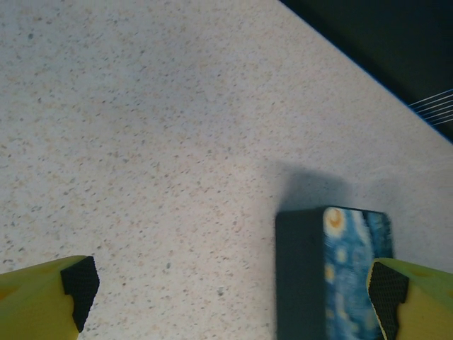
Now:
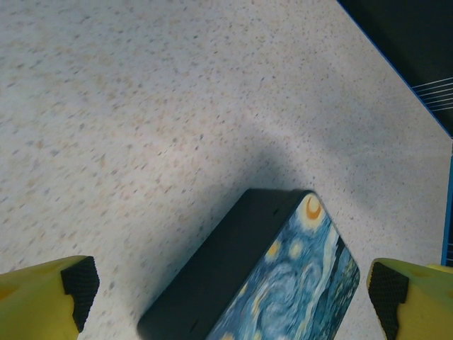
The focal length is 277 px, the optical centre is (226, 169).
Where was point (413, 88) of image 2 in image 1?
[410, 105]
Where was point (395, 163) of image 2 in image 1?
[403, 172]
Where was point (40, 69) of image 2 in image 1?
[115, 103]
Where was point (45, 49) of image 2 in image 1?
[118, 89]
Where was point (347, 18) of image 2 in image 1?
[339, 52]
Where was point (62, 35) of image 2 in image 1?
[128, 80]
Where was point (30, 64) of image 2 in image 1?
[108, 100]
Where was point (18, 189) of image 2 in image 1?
[101, 187]
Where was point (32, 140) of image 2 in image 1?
[110, 152]
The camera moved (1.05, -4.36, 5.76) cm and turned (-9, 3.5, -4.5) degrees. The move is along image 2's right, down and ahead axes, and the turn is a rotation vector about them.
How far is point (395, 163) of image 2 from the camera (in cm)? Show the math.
In image 1: (403, 172)
Lens distortion: small
Without the rotation = (403, 172) rotated by (9, -3.5, 4.5) degrees = (382, 142)
Parallax in y = 142 - 163 = -21 px
Pixels from centre = 142 - 169 = -27 px
Depth = (focal length * move down - pixels from centre * move ahead) / parallax = (277 * (-4.36) - (-27) * 5.76) / (-21) = (-1207.72 - (-155.52)) / (-21) = -1052.2 / (-21) = 50.1 cm
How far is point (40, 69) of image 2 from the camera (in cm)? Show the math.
In image 1: (115, 103)
Lens distortion: small
Without the rotation = (115, 103) rotated by (9, -3.5, 4.5) degrees = (96, 42)
Parallax in x = 96 - 40 = 56 px
Pixels from centre = 96 - 226 = -130 px
Depth = (focal length * move right - pixels from centre * move ahead) / parallax = (277 * 1.05 - (-130) * 5.76) / 56 = (290.85 - (-748.8)) / 56 = 1039.65 / 56 = 18.6 cm
